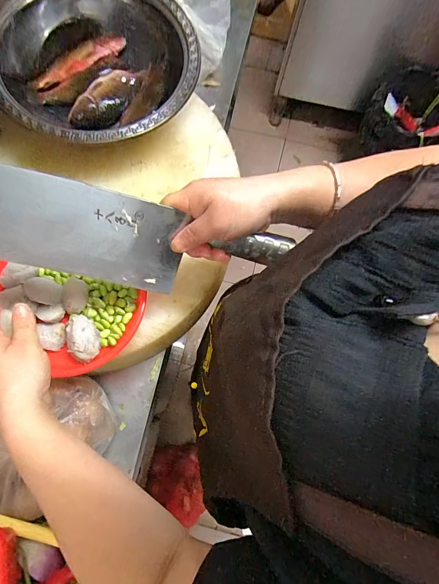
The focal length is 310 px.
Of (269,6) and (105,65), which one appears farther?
(269,6)

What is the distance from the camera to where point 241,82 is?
1.70 metres

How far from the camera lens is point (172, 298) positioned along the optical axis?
1.286ft

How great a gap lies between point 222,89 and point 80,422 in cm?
64.6

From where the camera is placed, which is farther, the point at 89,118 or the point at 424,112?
the point at 424,112

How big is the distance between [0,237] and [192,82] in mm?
319

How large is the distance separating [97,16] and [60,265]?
0.40 meters

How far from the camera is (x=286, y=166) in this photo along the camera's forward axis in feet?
5.59

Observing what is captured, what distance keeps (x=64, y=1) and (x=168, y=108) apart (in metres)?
0.21

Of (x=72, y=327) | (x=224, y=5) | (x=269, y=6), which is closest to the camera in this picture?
(x=72, y=327)

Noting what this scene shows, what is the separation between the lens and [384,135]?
1314 mm

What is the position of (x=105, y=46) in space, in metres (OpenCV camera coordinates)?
(-0.166, -0.336, 0.480)

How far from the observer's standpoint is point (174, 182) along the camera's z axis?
1.520ft

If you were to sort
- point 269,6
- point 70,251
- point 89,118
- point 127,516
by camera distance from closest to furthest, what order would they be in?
1. point 127,516
2. point 70,251
3. point 89,118
4. point 269,6

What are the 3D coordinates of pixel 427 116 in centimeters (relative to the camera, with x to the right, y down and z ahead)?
(85.7, -70.8, 151.9)

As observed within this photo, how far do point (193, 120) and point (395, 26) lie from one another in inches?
46.25

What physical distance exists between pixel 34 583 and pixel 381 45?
1.75 m

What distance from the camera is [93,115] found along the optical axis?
17.90 inches

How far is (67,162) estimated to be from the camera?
43.5cm

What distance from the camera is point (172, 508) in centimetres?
81.7

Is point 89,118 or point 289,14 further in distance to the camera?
point 289,14

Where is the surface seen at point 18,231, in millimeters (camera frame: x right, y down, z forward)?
(-178, -50, 268)

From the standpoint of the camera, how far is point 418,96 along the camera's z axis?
148.5 cm
